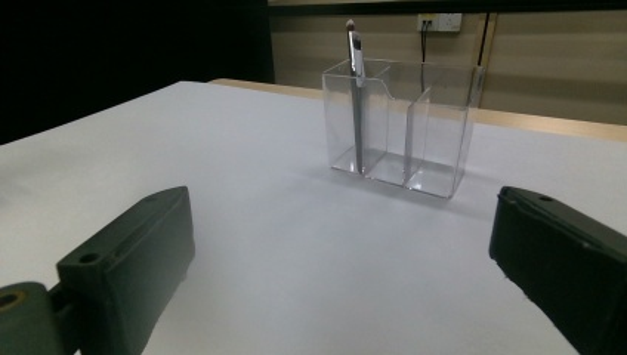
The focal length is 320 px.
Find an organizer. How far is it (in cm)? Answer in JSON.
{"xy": [428, 117], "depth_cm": 25.3}
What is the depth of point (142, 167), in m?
0.379
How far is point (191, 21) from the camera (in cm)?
105.0
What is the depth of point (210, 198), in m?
0.315
